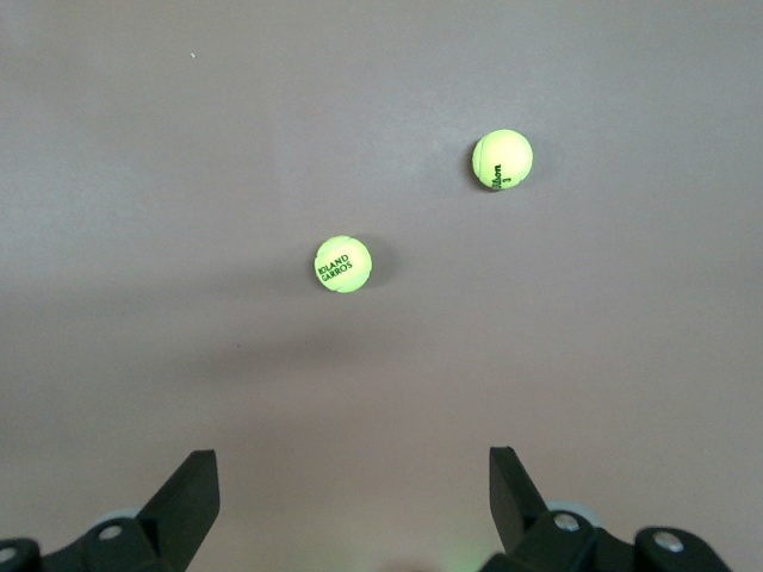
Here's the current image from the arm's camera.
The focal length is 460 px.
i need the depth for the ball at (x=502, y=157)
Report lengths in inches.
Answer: 20.2 inches
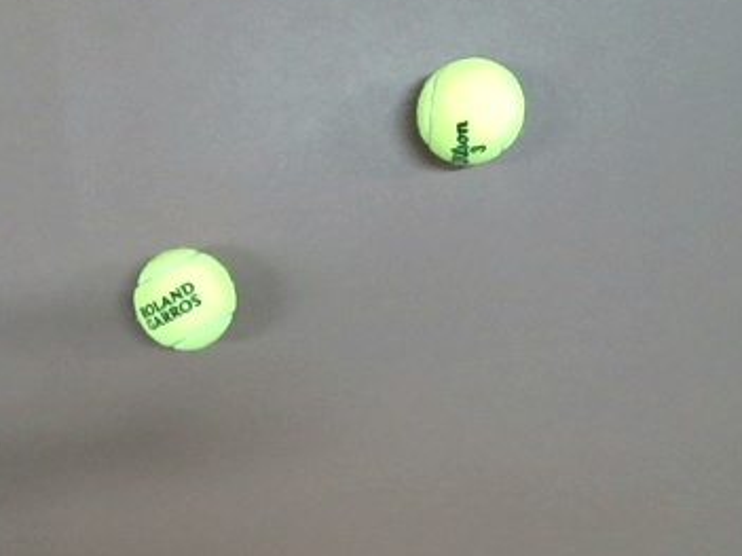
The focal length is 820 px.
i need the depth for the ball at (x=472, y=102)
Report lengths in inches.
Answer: 20.0 inches
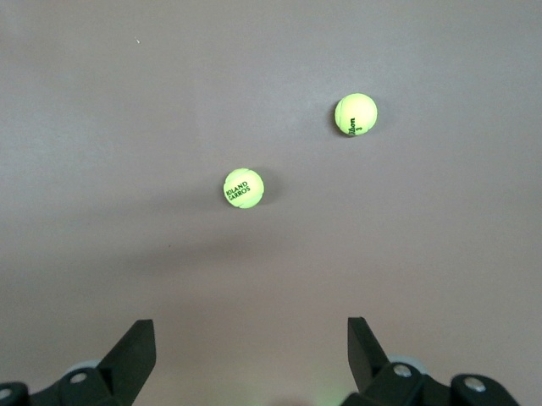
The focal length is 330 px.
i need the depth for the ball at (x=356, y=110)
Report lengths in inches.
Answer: 20.4 inches
